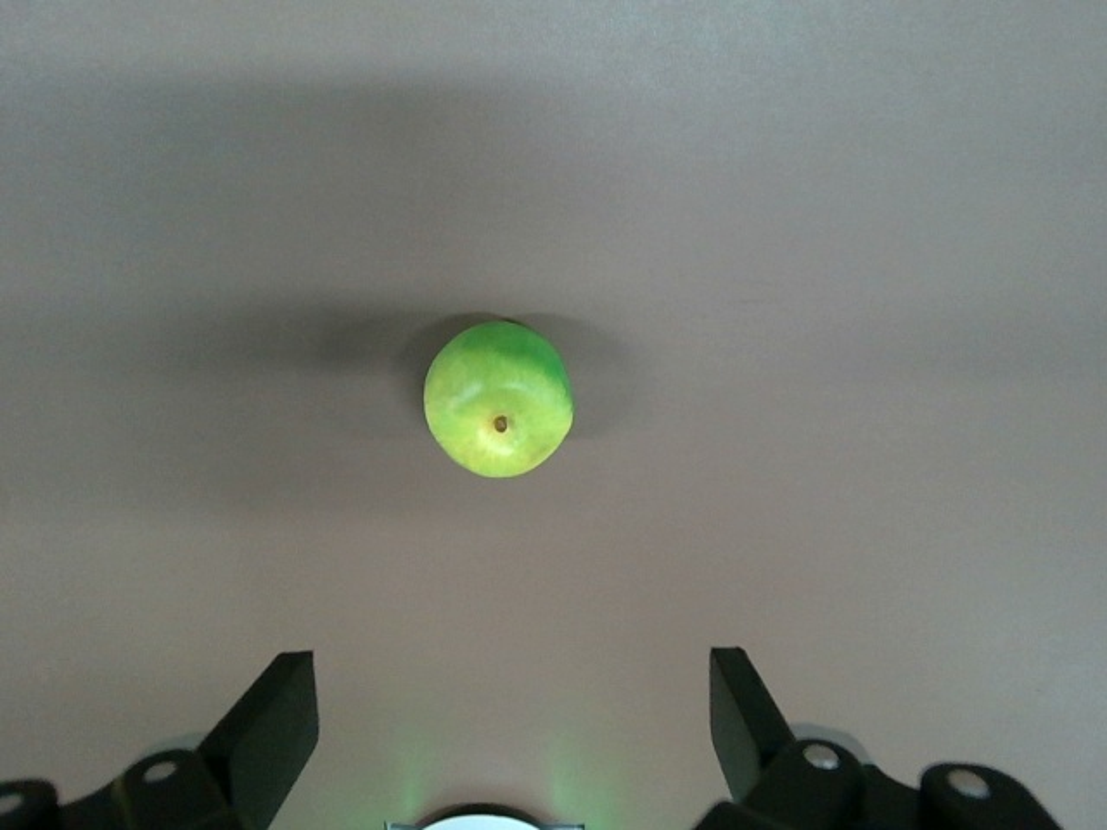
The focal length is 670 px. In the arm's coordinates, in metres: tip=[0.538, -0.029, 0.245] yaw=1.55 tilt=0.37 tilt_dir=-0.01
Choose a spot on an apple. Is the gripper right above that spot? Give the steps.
Apple: at (497, 396)
Where the gripper would land: (530, 344)
Offset right in the image ≈ -0.017 m
Offset up in the image ≈ -0.018 m
Image right, in the arm's axes = (cos(yaw), sin(yaw)) = (cos(1.55), sin(1.55)) = (0.021, 1.000)
Image up, in the arm's axes = (-sin(yaw), cos(yaw)) = (-1.000, 0.021)
Move = offset right × image right + offset up × image up = -0.017 × (0.021, 1.000) + (-0.018) × (-1.000, 0.021) = (0.018, -0.017) m
Target = tip + move = (0.538, -0.029) + (0.018, -0.017) = (0.556, -0.046) m
Length of the move = √(0.018² + (-0.017)²) = 0.025 m
Lined up (within 0.02 m)? 0.025 ≥ 0.02, so no
